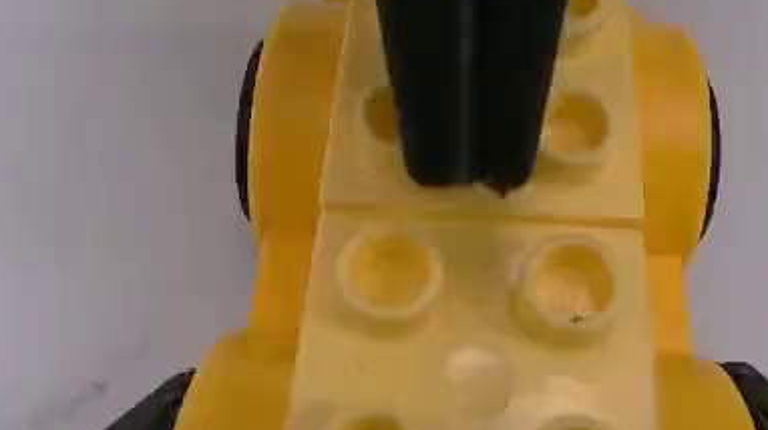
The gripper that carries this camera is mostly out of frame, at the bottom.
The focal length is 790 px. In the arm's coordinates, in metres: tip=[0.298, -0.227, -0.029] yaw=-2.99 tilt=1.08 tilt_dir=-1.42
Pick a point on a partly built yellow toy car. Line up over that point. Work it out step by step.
Partly built yellow toy car: pixel (471, 340)
Spot straight below the gripper: (461, 410)
Offset right in the picture ≈ 0.002 m
Offset up in the picture ≈ -0.003 m
Picture right, in the arm's axes = (cos(yaw), sin(yaw)) = (cos(-2.99), sin(-2.99)) = (-0.989, -0.151)
Picture up, in the arm's axes = (-sin(yaw), cos(yaw)) = (0.151, -0.989)
Move = offset right × picture right + offset up × picture up = 0.002 × (-0.989, -0.151) + (-0.003) × (0.151, -0.989) = (-0.002, 0.003) m
Goal = tip + move = (0.298, -0.227) + (-0.002, 0.003) = (0.296, -0.224) m
Length of the move = √((-0.002)² + 0.003²) = 0.004 m
Lined up to begin with (within 0.02 m)? 0.004 < 0.02, so yes
